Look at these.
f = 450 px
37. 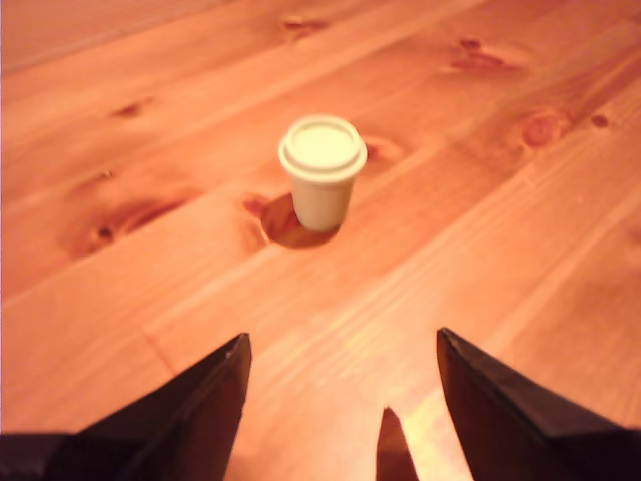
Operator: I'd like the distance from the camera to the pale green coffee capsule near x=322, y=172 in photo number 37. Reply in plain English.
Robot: 7.0 inches, roughly.
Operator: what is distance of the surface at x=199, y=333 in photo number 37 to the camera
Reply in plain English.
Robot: Approximately 6.9 inches.
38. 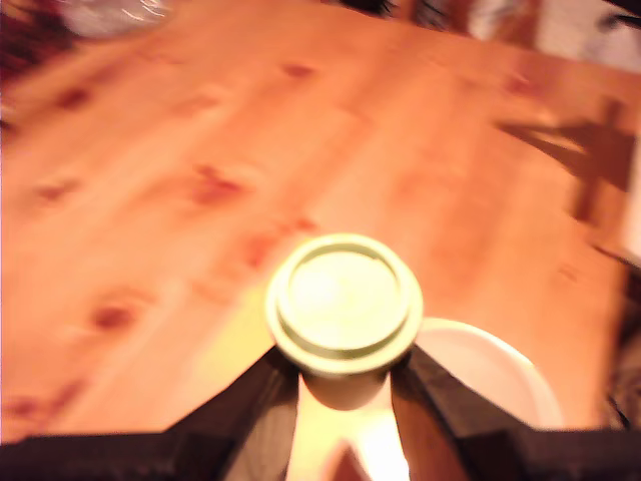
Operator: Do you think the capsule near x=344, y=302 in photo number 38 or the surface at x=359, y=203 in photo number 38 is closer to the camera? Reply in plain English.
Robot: The capsule near x=344, y=302 in photo number 38 is closer to the camera.
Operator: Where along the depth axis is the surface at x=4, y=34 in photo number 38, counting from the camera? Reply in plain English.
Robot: The surface at x=4, y=34 in photo number 38 sits about 22.0 inches away.
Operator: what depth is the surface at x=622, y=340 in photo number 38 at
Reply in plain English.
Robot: Its depth is about 11.2 inches.
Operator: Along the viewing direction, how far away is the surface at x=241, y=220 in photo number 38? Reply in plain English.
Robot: It's 14.0 inches away.
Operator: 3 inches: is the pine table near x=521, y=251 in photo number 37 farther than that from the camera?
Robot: Yes
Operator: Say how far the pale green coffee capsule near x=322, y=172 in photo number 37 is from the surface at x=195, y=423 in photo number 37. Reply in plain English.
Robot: 4.4 inches
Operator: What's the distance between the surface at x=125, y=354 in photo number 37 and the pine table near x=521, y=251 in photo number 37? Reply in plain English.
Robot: Around 6.8 inches.
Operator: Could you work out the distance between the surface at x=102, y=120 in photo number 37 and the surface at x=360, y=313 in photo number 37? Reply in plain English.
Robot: Looks like 7.4 inches.
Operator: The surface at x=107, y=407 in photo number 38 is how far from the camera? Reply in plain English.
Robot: Close to 10.4 inches.
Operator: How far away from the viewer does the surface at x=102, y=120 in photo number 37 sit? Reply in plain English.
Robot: About 10.2 inches.
